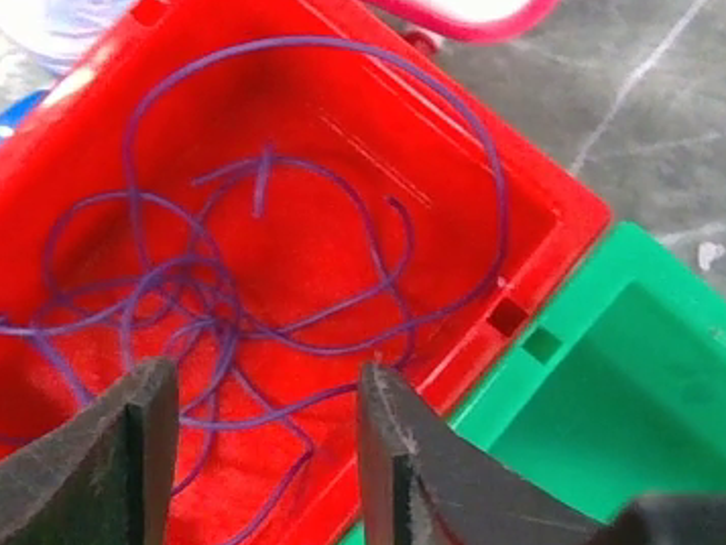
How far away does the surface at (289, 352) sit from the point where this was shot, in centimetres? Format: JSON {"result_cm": 27.6}
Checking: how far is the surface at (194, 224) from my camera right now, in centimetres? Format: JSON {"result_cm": 27.5}
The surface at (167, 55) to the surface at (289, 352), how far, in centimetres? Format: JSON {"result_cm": 10.1}
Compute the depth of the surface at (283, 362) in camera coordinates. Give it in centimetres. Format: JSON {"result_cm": 27.5}
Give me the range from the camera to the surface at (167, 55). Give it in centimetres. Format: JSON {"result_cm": 22.0}
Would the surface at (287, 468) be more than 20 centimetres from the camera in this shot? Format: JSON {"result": true}
